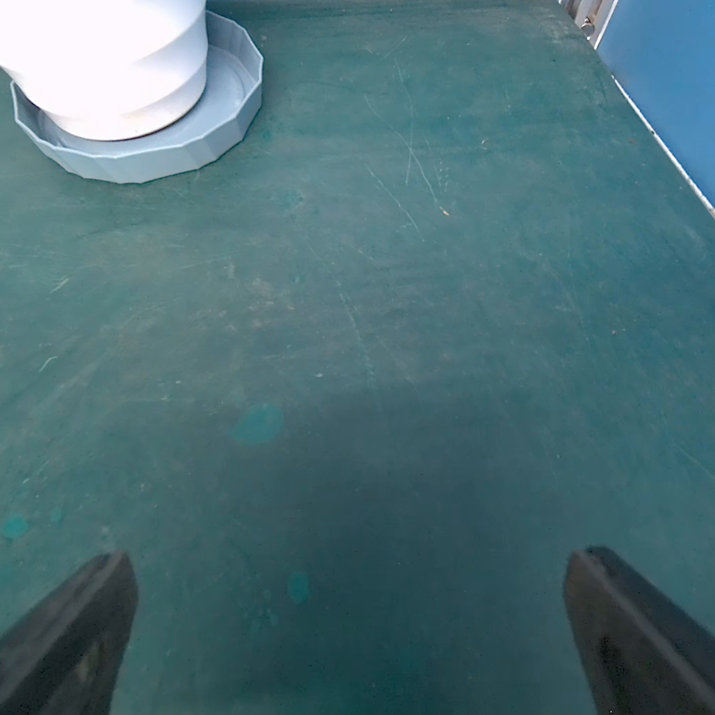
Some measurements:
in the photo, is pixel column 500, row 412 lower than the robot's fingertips No.
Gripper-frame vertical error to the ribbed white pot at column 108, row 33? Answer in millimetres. Up 106 mm.
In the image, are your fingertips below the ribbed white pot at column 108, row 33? Yes.
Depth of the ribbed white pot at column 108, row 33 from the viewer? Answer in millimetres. 202 mm.
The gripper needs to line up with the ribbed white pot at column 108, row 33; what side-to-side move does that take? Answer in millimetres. Left 105 mm.
